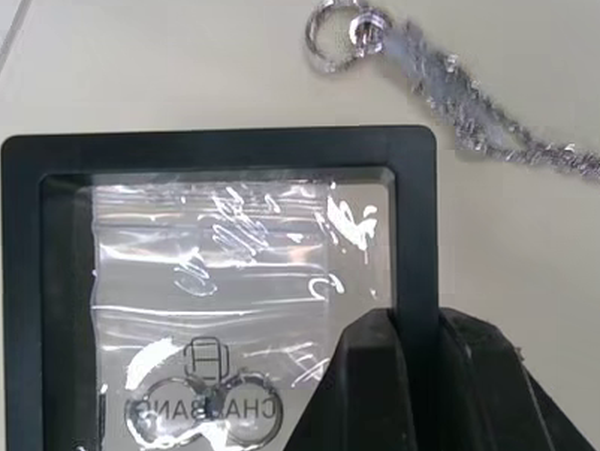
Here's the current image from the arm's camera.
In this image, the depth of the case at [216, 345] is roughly 10.2 centimetres.
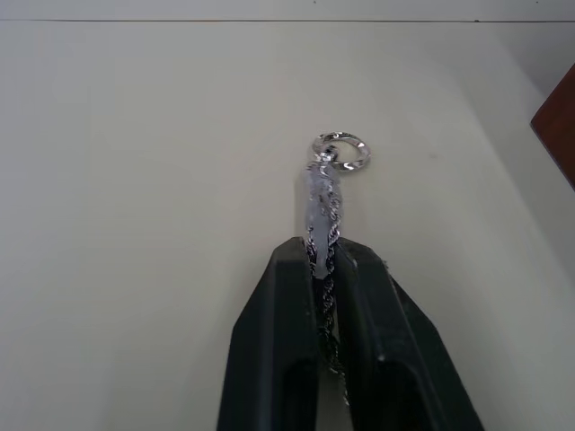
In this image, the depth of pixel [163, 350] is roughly 8.8 centimetres.
